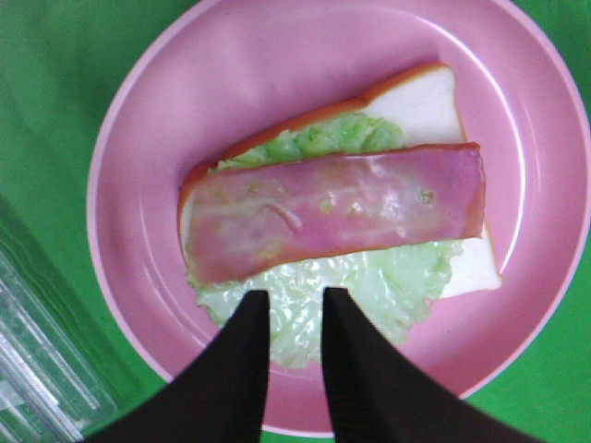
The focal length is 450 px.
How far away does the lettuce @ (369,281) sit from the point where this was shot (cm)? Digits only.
20
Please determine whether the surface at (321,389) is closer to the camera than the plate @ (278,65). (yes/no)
No
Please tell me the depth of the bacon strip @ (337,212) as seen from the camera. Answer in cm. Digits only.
18
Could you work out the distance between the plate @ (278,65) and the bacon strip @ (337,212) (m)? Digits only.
0.06
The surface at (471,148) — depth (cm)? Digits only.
19
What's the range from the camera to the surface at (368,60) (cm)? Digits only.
19
